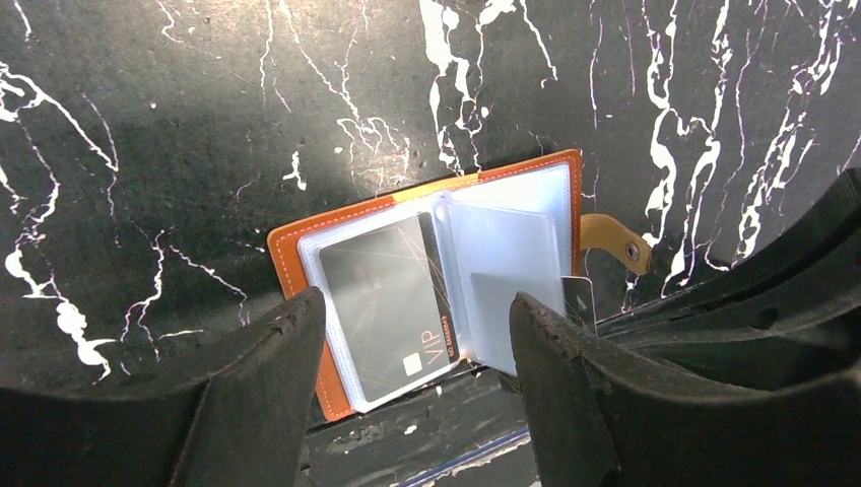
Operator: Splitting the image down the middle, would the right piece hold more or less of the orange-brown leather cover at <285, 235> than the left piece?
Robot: less
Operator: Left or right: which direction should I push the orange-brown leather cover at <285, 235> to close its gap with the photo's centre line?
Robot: right
